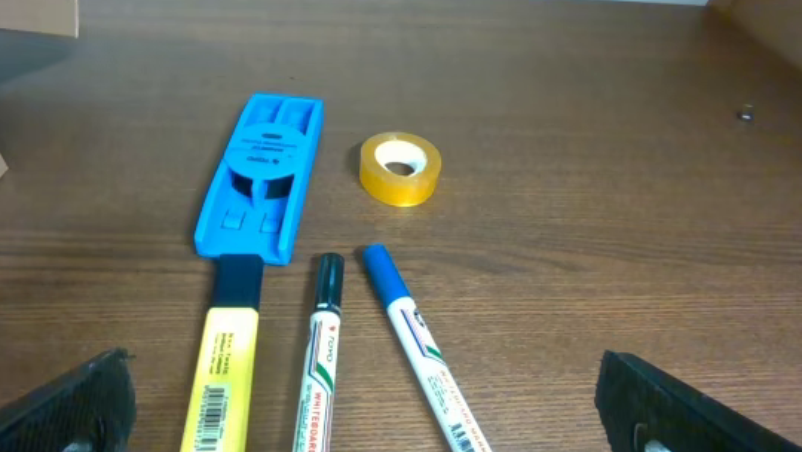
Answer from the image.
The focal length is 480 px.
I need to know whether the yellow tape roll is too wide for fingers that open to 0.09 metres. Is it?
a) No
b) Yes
a
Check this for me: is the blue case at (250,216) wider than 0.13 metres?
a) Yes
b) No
b
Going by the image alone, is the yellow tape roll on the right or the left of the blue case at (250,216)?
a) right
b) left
a
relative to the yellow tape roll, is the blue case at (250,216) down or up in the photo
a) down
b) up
a
